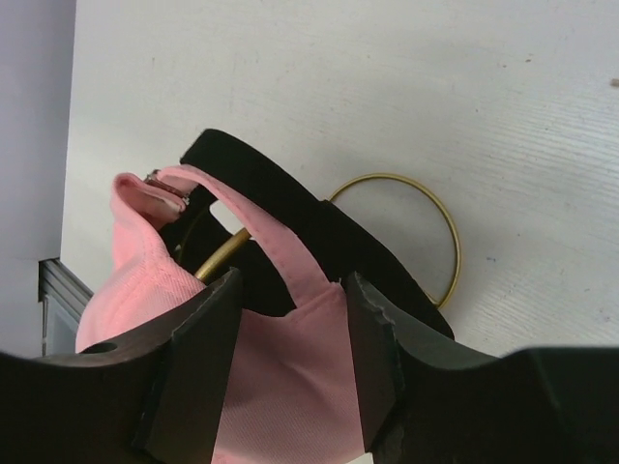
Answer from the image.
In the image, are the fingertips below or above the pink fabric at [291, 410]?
above
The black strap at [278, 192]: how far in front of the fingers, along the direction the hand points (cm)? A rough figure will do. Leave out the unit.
2
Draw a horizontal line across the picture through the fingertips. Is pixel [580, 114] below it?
no
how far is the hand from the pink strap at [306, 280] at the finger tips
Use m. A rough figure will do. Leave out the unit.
0.01
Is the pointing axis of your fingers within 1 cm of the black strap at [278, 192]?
no
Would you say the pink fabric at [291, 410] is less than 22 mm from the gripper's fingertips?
no
